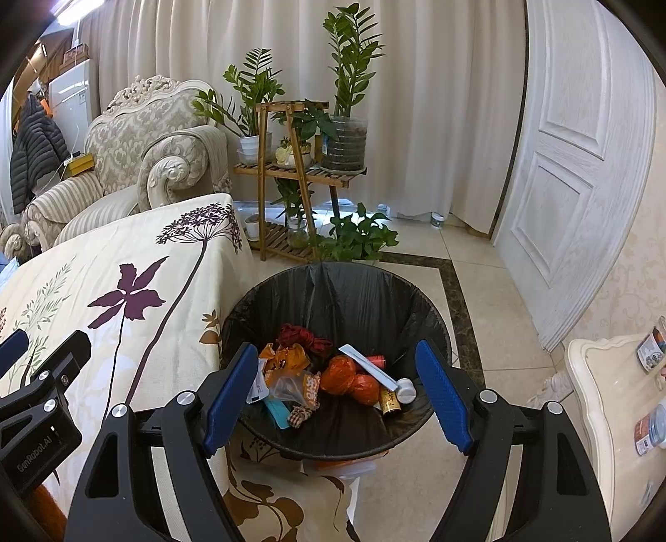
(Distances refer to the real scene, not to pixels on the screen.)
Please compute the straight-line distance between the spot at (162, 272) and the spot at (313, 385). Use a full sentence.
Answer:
The distance from the spot at (162, 272) to the spot at (313, 385) is 221 mm.
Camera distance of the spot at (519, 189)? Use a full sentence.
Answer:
The depth of the spot at (519, 189) is 1159 mm.
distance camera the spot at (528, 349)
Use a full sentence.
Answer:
The image puts the spot at (528, 349) at a depth of 876 mm.
